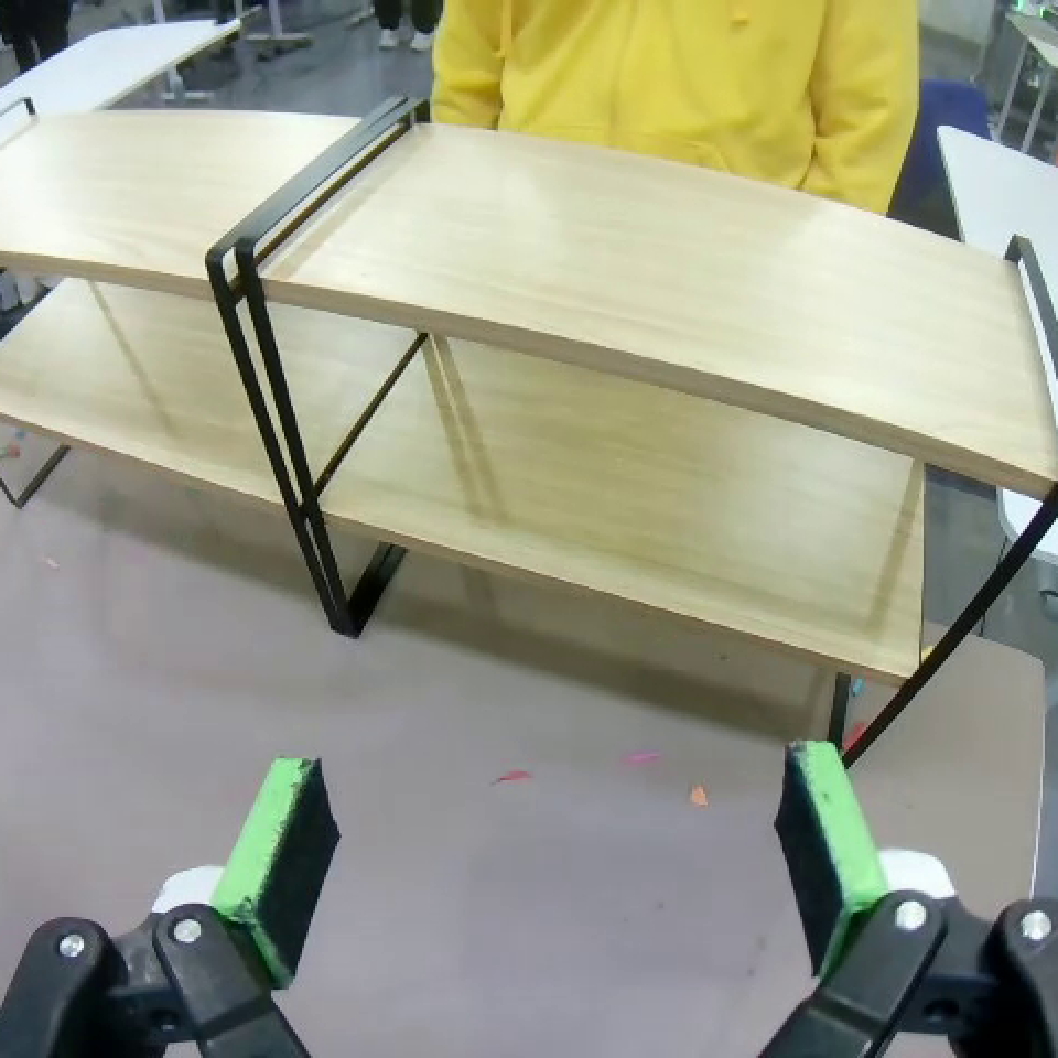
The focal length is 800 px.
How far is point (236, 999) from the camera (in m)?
0.07
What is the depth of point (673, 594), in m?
0.47
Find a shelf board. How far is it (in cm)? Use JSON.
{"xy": [772, 530], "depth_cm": 50.6}
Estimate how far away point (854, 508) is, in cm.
52.0
